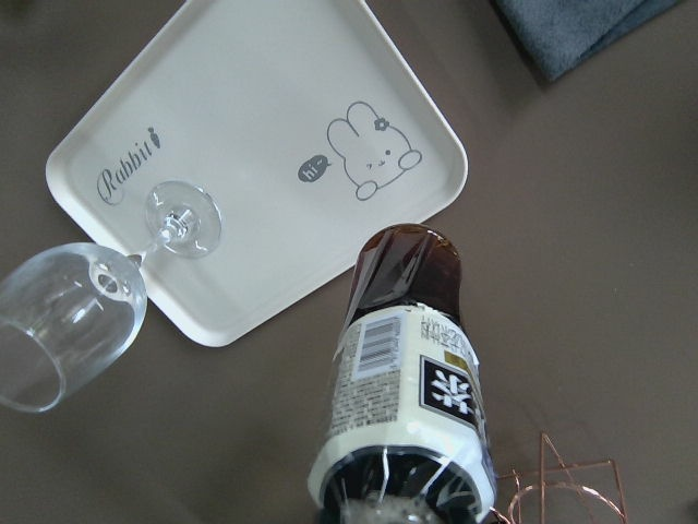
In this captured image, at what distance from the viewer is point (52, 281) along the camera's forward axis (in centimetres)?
27.7

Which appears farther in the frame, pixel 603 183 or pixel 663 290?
pixel 663 290

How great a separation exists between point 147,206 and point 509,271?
12.10 inches

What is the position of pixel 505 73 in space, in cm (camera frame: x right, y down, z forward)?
(10.4, -12.5, 33.7)

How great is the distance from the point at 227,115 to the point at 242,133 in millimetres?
17

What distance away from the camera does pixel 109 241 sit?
0.454 metres

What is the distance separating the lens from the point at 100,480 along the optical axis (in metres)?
0.633

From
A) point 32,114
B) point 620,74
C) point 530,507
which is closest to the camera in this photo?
point 620,74

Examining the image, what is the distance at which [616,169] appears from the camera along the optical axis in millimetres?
351

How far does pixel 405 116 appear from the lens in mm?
360

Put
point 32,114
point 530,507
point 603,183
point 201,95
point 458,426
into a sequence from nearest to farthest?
point 458,426 < point 603,183 < point 201,95 < point 32,114 < point 530,507

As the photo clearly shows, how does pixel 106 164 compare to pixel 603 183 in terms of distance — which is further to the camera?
pixel 106 164

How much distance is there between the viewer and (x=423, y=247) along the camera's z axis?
0.875 ft

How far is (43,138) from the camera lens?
1.395 ft

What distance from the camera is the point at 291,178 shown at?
398 mm

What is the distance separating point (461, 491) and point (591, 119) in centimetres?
28.0

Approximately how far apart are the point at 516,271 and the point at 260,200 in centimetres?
21.4

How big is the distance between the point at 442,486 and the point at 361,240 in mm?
273

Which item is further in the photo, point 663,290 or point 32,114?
point 32,114

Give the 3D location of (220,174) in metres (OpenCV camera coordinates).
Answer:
(-0.105, -0.070, 0.409)

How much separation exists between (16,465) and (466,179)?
2.215 ft

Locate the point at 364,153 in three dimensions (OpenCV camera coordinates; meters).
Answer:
(0.011, -0.080, 0.378)

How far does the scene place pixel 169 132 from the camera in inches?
15.77
